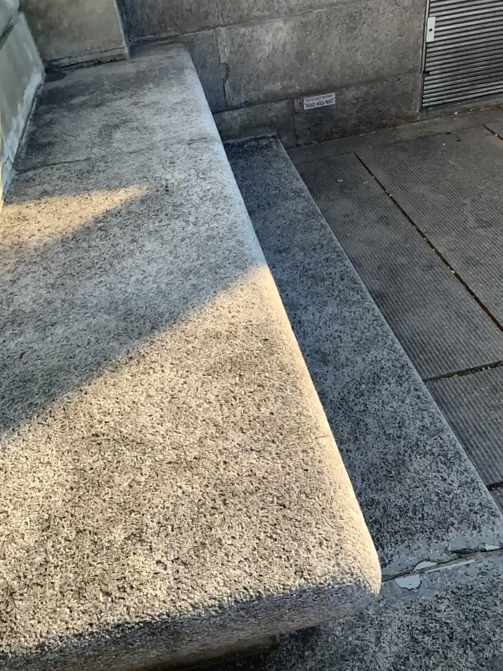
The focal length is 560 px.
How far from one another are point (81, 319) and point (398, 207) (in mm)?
1884

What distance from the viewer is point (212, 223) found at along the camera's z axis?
1.37m

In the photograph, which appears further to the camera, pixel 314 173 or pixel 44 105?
pixel 314 173

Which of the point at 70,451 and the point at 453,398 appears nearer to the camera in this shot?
the point at 70,451

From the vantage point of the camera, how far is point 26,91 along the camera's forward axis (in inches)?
79.4

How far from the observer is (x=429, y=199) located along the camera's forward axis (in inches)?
103

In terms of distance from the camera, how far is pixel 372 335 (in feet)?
6.05

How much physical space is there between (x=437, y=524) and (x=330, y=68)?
8.32ft

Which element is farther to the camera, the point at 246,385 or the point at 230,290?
the point at 230,290

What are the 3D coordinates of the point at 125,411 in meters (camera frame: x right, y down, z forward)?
(-0.21, 0.14, 0.93)

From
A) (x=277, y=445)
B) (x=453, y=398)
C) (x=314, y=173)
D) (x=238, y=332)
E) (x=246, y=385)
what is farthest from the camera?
(x=314, y=173)

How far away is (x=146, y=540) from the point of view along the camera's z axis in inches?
29.7

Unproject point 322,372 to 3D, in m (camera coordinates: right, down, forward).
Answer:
(0.22, 0.13, 1.70)

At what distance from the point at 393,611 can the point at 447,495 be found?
1.06 feet

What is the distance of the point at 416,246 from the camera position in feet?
7.71

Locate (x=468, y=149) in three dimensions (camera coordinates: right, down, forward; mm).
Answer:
(1167, -954, 2967)

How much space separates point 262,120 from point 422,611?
8.66 ft

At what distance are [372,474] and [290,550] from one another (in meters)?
0.76

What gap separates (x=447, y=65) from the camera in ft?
10.3

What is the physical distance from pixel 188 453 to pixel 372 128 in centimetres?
287

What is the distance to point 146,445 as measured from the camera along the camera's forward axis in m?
0.87

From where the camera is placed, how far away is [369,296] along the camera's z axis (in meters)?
2.12

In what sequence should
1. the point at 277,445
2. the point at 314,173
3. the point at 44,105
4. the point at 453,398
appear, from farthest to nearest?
the point at 314,173 > the point at 44,105 > the point at 453,398 > the point at 277,445
